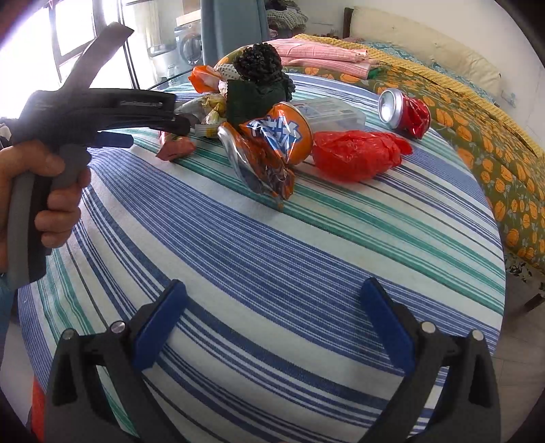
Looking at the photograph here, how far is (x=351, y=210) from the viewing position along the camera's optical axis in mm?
147

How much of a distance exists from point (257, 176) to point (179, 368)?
0.390 ft

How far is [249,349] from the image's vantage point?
0.303 ft

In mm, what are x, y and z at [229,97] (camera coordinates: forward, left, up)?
(168, 40, 120)

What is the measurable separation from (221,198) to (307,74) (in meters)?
0.449

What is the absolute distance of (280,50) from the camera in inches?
16.16

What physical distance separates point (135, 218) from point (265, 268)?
0.116 m

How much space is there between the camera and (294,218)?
0.468 feet

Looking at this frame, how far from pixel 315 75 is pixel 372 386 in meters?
0.555

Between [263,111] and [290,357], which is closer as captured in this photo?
[290,357]

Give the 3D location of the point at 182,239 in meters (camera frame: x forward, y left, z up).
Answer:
(0.134, 0.061, -0.010)

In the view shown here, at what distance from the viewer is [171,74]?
1.899 m

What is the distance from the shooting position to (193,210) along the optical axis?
14.9 centimetres

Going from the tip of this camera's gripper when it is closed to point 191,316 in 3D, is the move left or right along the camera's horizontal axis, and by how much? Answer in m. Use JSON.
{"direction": "left", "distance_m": 0.046}

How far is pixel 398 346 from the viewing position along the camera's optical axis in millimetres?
62

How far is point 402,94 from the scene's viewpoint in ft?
0.617

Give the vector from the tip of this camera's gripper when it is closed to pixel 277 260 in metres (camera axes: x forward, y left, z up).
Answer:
(-0.005, -0.002, 0.016)

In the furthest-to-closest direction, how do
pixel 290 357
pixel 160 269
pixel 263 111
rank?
1. pixel 263 111
2. pixel 160 269
3. pixel 290 357

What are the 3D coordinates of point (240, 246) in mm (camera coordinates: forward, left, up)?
(130, 19, -13)

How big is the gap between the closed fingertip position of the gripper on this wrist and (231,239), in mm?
39

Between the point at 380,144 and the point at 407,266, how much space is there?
10.0 centimetres

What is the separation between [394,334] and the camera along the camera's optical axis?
0.222ft

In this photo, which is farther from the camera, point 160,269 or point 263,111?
point 263,111

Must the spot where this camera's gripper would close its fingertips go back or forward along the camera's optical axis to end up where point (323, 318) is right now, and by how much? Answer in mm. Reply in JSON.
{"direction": "back", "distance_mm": 27}

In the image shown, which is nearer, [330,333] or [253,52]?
[330,333]

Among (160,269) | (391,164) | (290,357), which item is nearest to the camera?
(290,357)

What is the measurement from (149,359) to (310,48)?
0.611 metres
